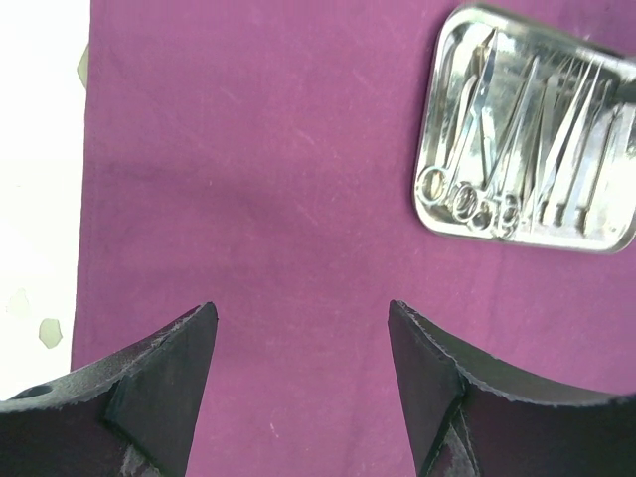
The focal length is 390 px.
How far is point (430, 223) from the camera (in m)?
0.290
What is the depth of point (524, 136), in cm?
30.5
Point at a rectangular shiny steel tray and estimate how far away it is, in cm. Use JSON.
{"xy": [544, 106], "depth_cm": 30.7}
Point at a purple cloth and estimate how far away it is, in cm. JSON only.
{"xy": [252, 124], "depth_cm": 24.0}
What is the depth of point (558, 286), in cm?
35.2
